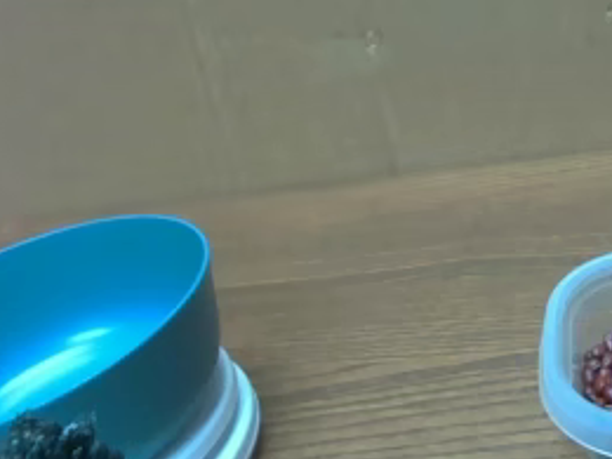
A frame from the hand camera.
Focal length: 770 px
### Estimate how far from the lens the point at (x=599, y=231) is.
482 mm

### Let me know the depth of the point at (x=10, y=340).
446 mm

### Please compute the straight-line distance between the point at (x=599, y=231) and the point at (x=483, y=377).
153 mm

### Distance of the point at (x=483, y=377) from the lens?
394 mm

